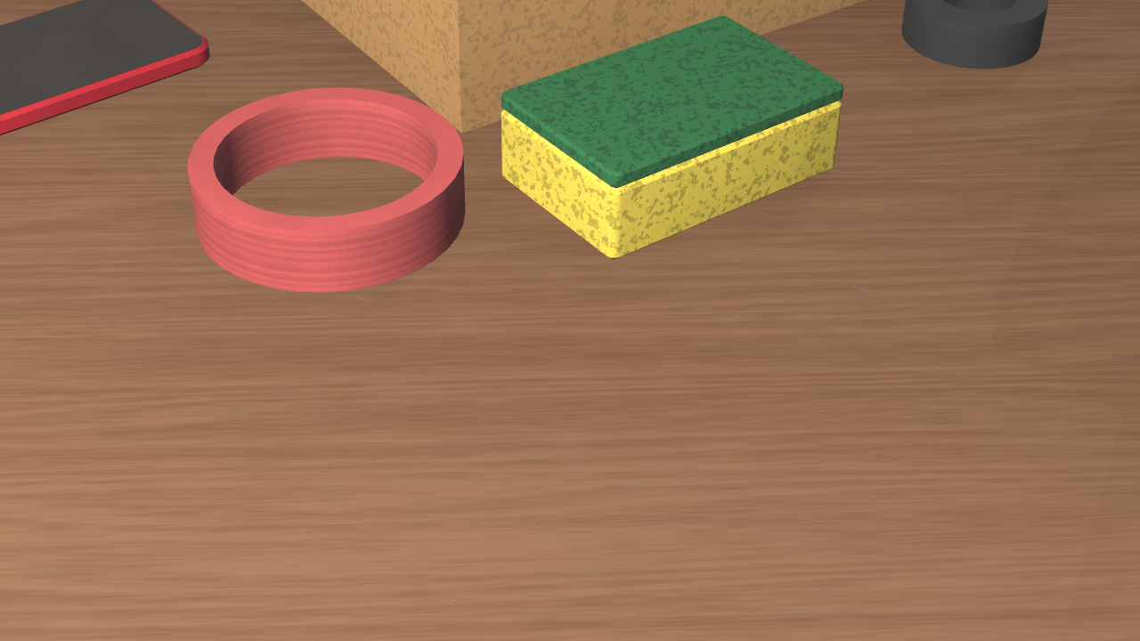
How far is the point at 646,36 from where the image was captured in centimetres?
68.8

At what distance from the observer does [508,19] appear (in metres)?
0.65

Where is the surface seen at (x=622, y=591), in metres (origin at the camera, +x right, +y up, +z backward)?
(0.014, -0.072, -0.471)

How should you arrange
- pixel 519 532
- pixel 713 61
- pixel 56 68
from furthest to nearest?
1. pixel 56 68
2. pixel 713 61
3. pixel 519 532

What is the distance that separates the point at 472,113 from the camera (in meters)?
0.66

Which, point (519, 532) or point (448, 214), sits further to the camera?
point (448, 214)

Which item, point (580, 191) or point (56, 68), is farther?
point (56, 68)

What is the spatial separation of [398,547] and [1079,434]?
0.670ft

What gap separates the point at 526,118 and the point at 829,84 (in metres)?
0.11

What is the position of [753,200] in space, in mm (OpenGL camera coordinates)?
(65, 42, -621)

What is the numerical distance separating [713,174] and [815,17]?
16.6 cm

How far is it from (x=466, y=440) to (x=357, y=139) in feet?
0.54

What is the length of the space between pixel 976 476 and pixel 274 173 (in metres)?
0.28

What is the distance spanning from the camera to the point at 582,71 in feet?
2.05

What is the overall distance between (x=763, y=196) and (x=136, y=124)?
0.774ft

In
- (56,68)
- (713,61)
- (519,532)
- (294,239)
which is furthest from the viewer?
(56,68)

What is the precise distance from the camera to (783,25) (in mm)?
729

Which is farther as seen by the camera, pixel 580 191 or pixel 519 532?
pixel 580 191

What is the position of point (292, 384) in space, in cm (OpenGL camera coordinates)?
(-8.5, -1.9, -54.0)

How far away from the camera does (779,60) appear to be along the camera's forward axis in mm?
634

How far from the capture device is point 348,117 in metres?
0.64

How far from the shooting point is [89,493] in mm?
500

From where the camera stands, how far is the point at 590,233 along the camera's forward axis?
0.60 meters
